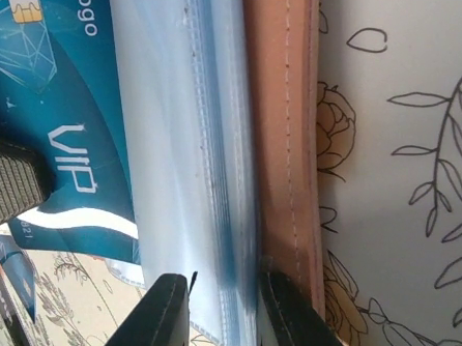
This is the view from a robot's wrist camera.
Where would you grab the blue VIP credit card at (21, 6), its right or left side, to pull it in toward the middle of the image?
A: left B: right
B: right
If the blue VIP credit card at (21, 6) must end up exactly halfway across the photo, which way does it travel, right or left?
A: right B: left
A: right
